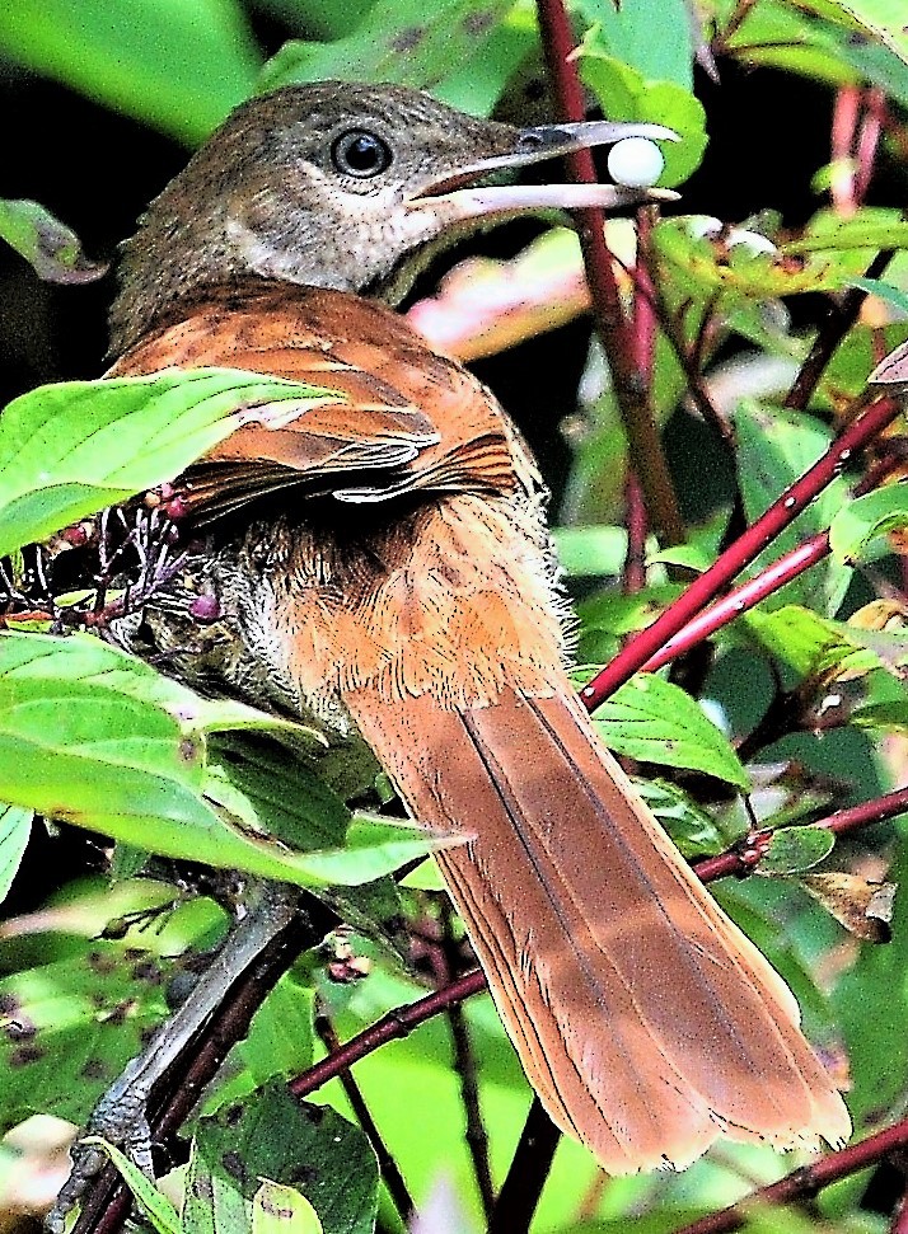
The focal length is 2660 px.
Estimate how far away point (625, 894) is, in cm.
31.1
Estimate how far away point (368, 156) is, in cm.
45.9
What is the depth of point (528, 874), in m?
0.314
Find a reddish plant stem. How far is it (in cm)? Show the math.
Location: (738, 554)
Opposite edges: (588, 704), (893, 402)
Apparent size = √((893 - 588)² + (704 - 402)²) = 429 px
Physical size ≈ 5.0 cm
Distance = focal length × physical size / apparent size = 2660 × 5.0 / 429 = 31.0 cm
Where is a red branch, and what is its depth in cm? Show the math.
Location: (477, 980)
Opposite edges: (294, 1082), (904, 792)
Apparent size = √((904 - 294)² + (1082 - 792)²) = 675 px
Physical size ≈ 7.8 cm
Distance = focal length × physical size / apparent size = 2660 × 7.8 / 675 = 30.7 cm
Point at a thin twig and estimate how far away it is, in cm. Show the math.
Location: (467, 1075)
Opposite edges: (444, 900), (487, 1218)
Apparent size = √((487 - 444)² + (1218 - 900)²) = 321 px
Physical size ≈ 4.2 cm
Distance = focal length × physical size / apparent size = 2660 × 4.2 / 321 = 34.8 cm
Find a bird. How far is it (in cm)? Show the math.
Location: (444, 600)
Opposite edges: (238, 112), (688, 1157)
Apparent size = √((688 - 238)² + (1157 - 112)²) = 1138 px
Physical size ≈ 14.9 cm
Distance = focal length × physical size / apparent size = 2660 × 14.9 / 1138 = 34.8 cm
